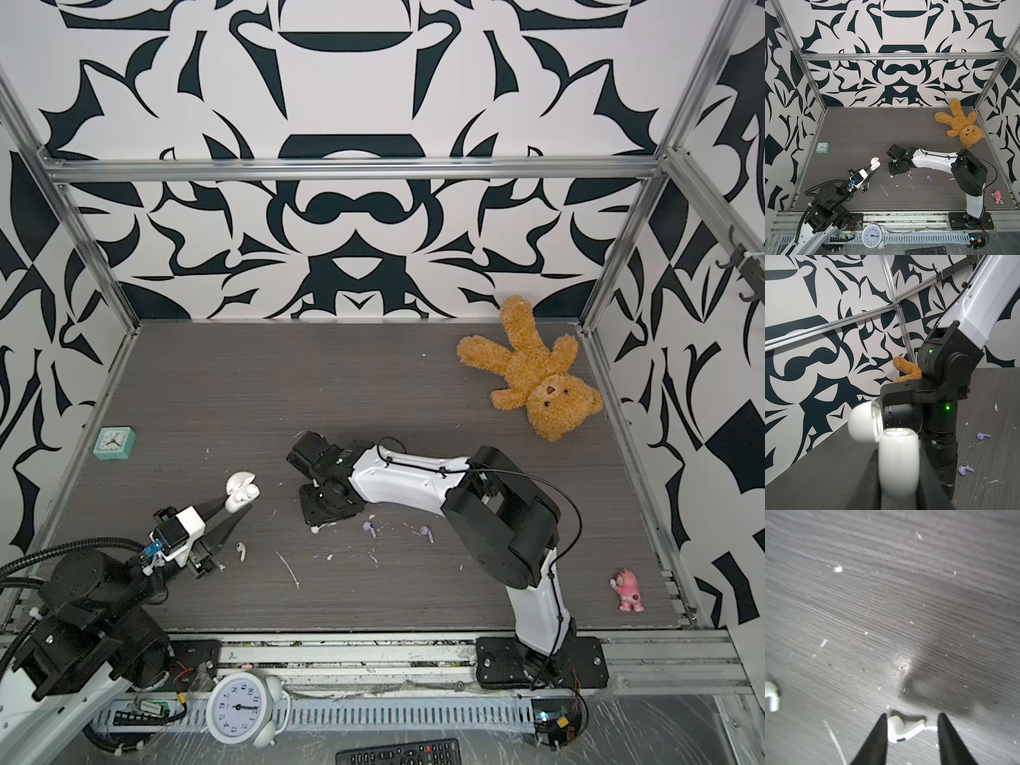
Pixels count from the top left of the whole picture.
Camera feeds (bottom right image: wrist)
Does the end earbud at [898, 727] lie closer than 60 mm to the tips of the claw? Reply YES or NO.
YES
